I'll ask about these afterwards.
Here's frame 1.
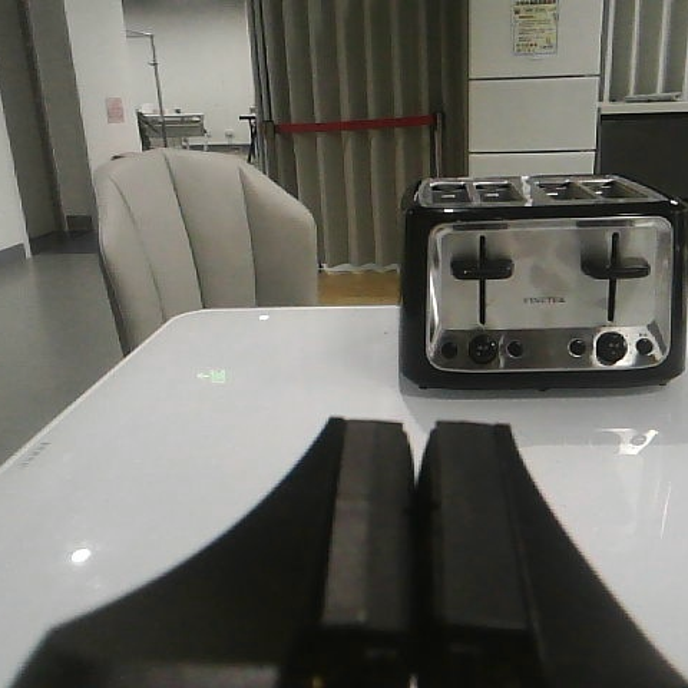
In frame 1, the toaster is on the right.
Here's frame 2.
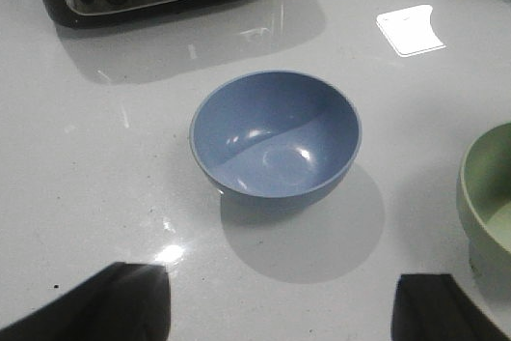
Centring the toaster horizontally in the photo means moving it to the right.
